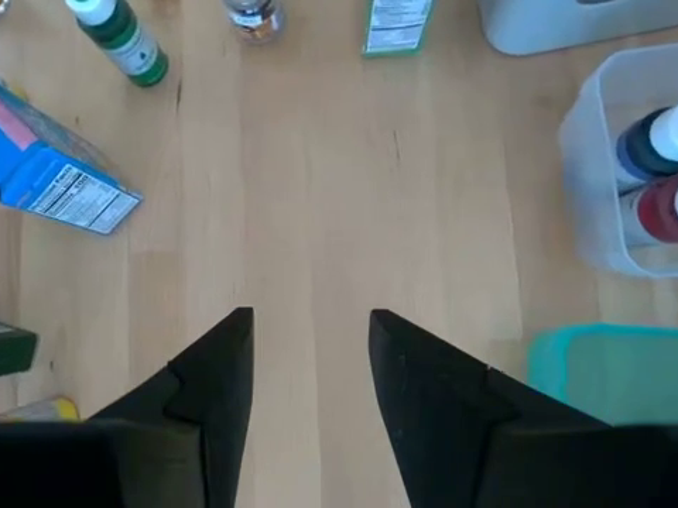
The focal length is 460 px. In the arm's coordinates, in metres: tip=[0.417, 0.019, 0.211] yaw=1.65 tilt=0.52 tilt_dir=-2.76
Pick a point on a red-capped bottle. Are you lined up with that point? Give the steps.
Red-capped bottle: pixel (673, 210)
Going straight down, the gripper lands at: (342, 319)
Gap right in the picture: about 0.166 m
Gap up in the picture: about 0.054 m
Picture right, in the arm's axes = (cos(yaw), sin(yaw)) = (cos(1.65), sin(1.65)) = (-0.079, 0.997)
Picture up, in the arm's axes = (-sin(yaw), cos(yaw)) = (-0.997, -0.079)
Move = gap right * picture right + gap up * picture up = 0.166 * (-0.079, 0.997) + 0.054 * (-0.997, -0.079) = (-0.067, 0.161) m
Goal = tip + move = (0.417, 0.019) + (-0.067, 0.161) = (0.350, 0.180) m
Length of the move = sqrt((-0.067)^2 + 0.161^2) = 0.174 m
Lined up (within 0.02 m)? 0.174 >= 0.02, so no
